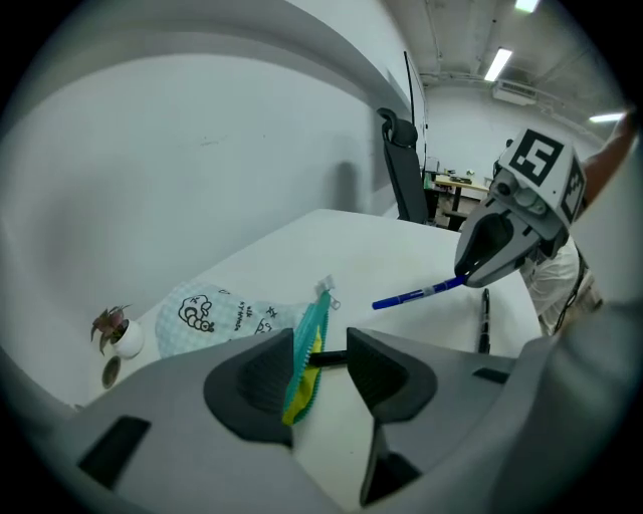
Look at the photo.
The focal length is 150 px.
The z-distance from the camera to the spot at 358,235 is 360 mm.
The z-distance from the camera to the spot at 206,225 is 352 mm.
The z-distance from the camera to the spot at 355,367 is 83 mm.
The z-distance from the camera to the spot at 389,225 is 387 mm.
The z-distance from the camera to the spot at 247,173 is 401 mm.
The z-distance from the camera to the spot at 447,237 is 302 mm.
